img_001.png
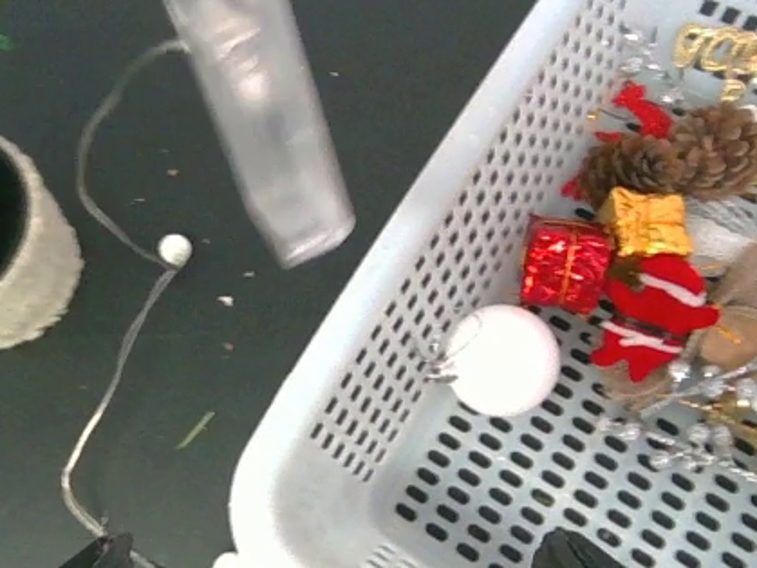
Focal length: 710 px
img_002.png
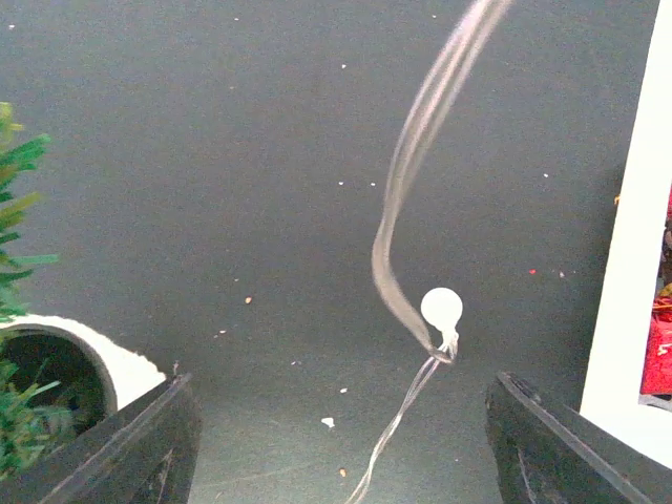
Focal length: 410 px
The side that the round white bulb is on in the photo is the right.
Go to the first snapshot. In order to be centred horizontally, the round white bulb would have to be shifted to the right.
